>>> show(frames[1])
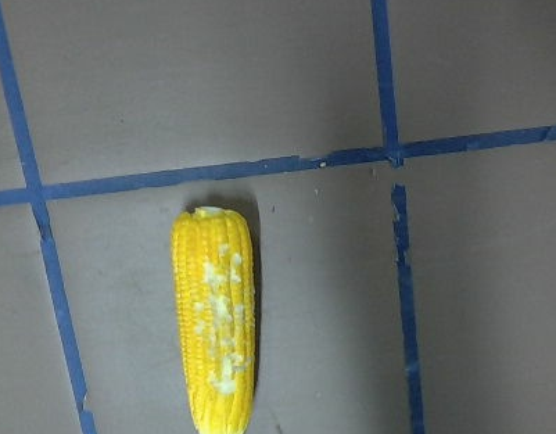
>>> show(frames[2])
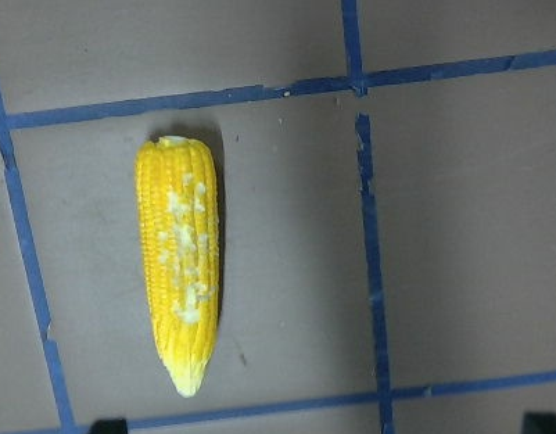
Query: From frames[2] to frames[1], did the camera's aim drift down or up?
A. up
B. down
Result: A
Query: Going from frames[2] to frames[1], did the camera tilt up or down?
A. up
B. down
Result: A
